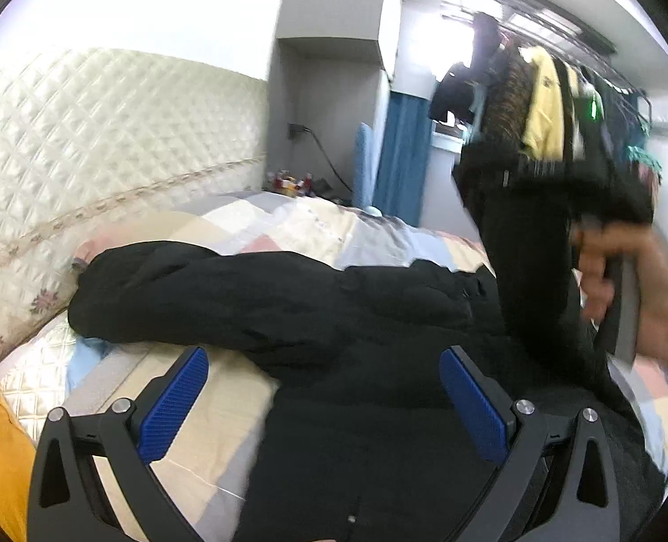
For this image, determine the depth of the spot at 324,278. No need to be exact.

38 cm

Using depth, how far is the spot at 287,123 from the spot at 211,460? No need to be exact.

139 cm

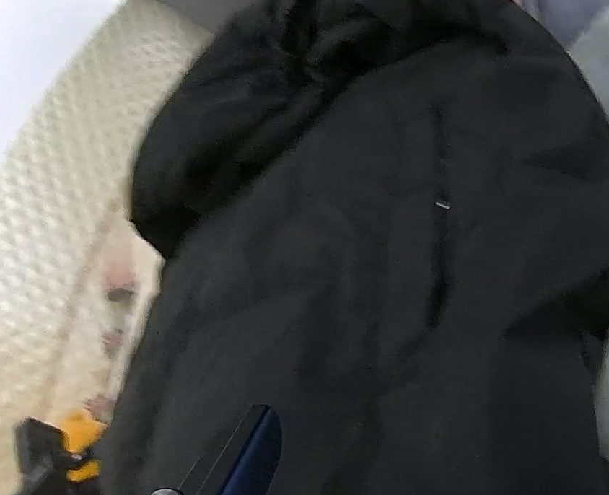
For this image, determine the depth of the spot at 351,34. No need to be exact.

29 cm

Using depth, how far is the spot at 318,56 from the spot at 338,296? No need to be exact.

21 cm

